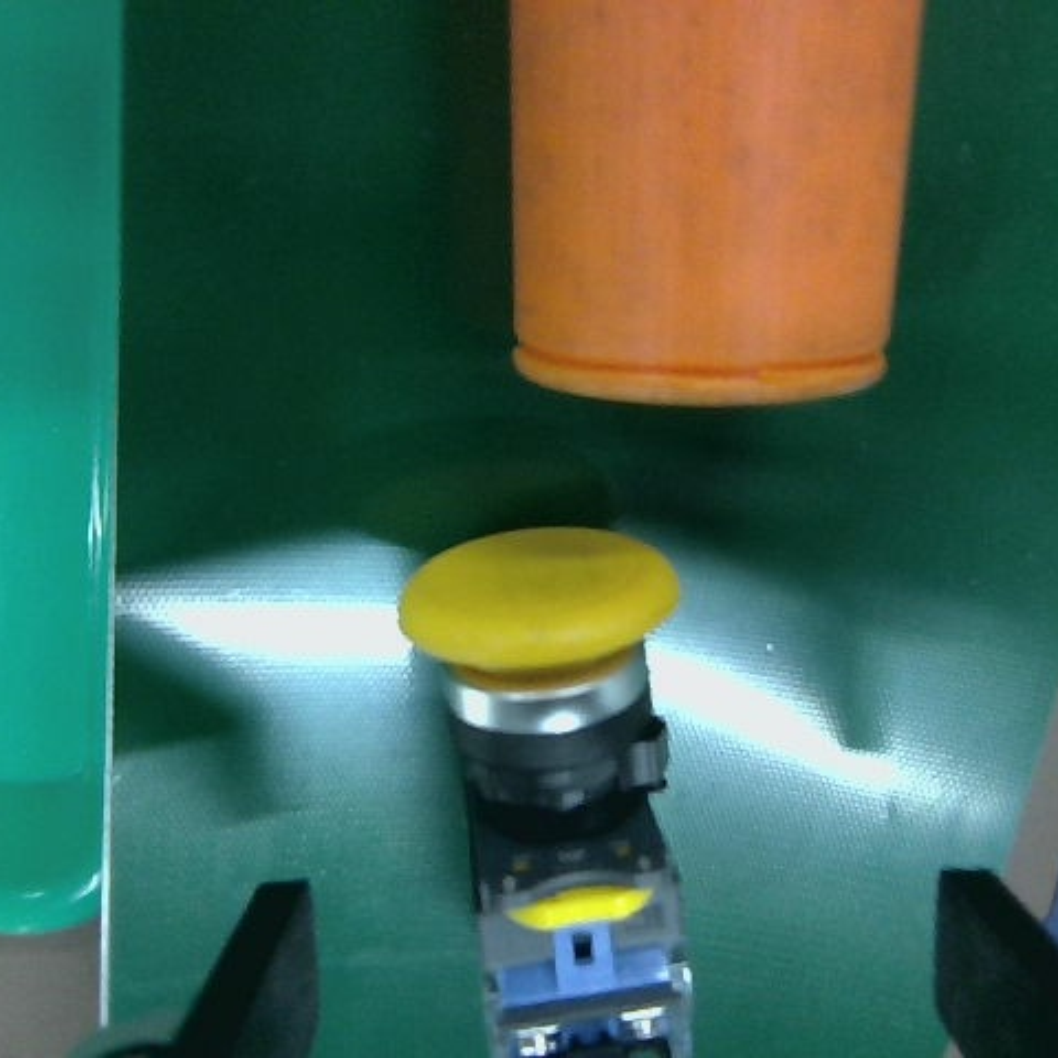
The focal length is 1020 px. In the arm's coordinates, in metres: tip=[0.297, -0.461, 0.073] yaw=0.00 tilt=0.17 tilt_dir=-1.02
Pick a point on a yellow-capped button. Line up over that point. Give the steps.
Yellow-capped button: at (521, 600)
Spot straight below the gripper: (618, 900)
Offset right in the image ≈ -0.015 m
Offset up in the image ≈ 0.055 m
Image right, in the arm's axes = (cos(yaw), sin(yaw)) = (cos(0.00), sin(0.00)) = (1.000, 0.000)
Image up, in the arm's axes = (-sin(yaw), cos(yaw)) = (0.000, 1.000)
Move = offset right × image right + offset up × image up = -0.015 × (1.000, 0.000) + 0.055 × (0.000, 1.000) = (-0.015, 0.055) m
New position = tip + move = (0.297, -0.461) + (-0.015, 0.055) = (0.282, -0.406) m
Distance to move = √((-0.015)² + 0.055²) = 0.057 m
Lined up to begin with (within 0.02 m)? 0.057 ≥ 0.02, so no
